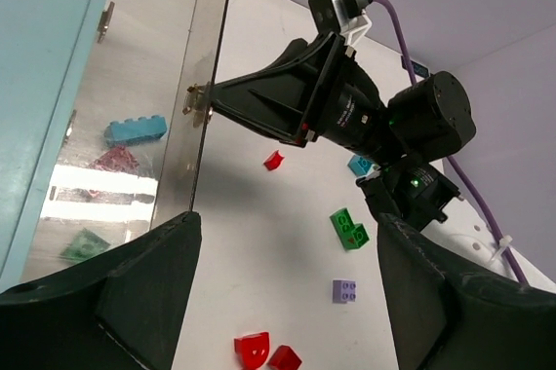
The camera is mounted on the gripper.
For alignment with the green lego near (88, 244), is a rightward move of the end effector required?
no
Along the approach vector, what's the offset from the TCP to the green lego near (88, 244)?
12.0 cm
